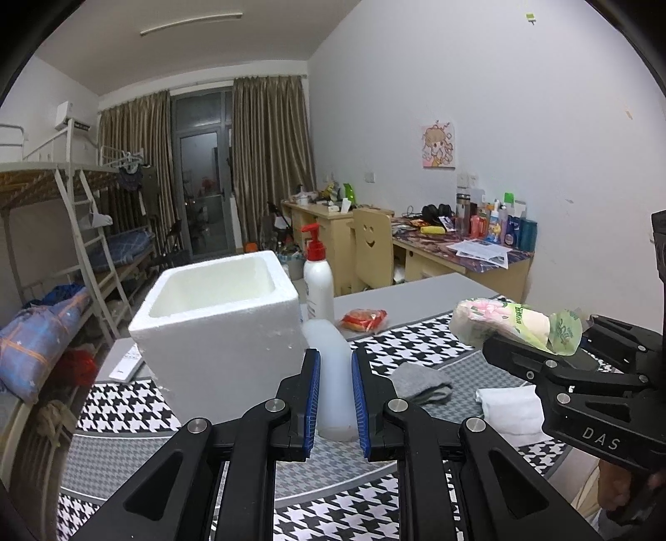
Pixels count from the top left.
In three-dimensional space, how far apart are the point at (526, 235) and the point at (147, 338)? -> 1.351m.
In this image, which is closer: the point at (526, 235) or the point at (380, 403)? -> The point at (380, 403).
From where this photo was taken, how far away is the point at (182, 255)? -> 2.870m.
